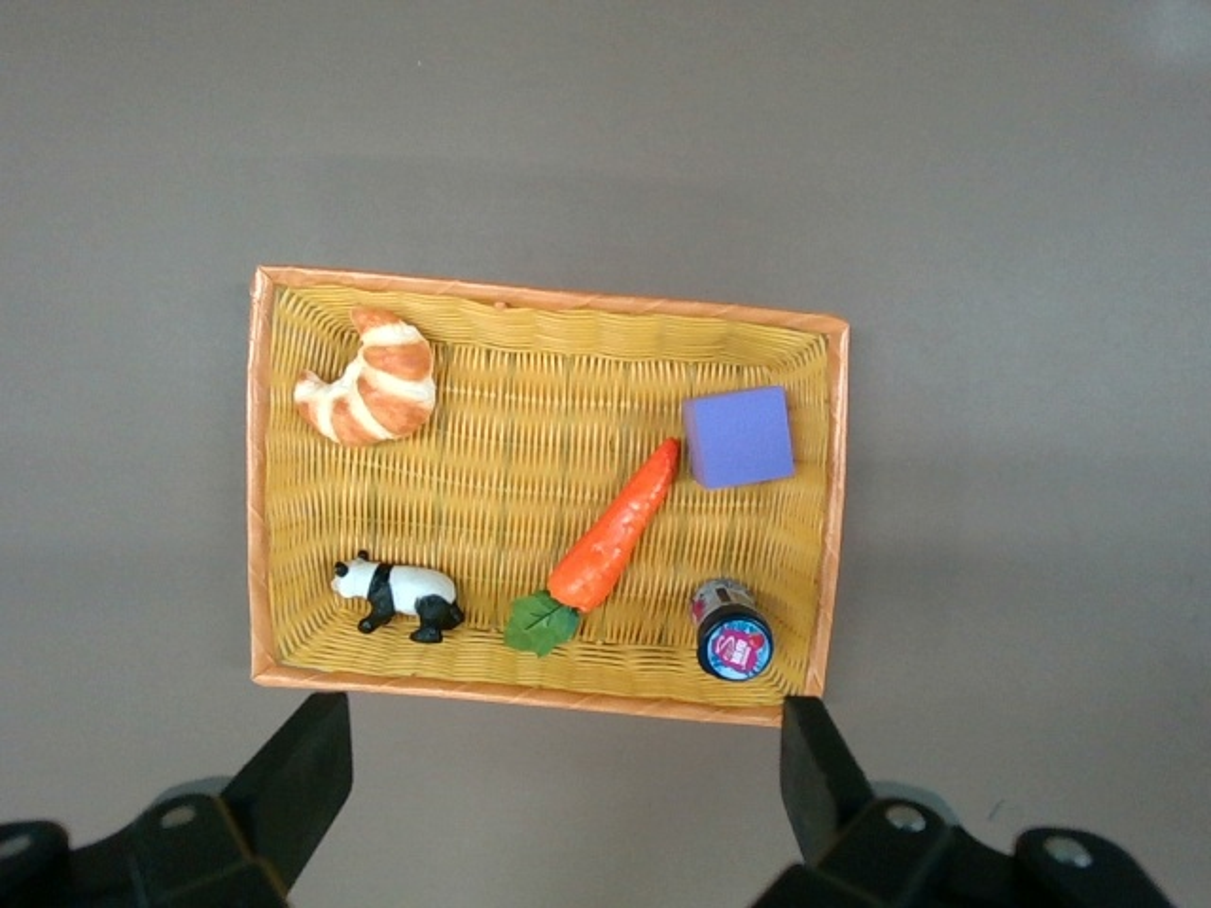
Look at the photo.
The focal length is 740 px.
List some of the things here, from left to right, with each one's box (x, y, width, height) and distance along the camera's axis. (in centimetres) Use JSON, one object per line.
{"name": "yellow wicker basket", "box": [248, 267, 600, 458], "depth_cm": 54.5}
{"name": "croissant", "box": [293, 306, 142, 140], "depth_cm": 49.3}
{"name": "panda figurine", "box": [331, 550, 134, 93], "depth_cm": 52.4}
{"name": "orange carrot", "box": [547, 439, 132, 174], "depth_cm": 51.9}
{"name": "blue block", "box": [683, 386, 112, 104], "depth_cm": 48.3}

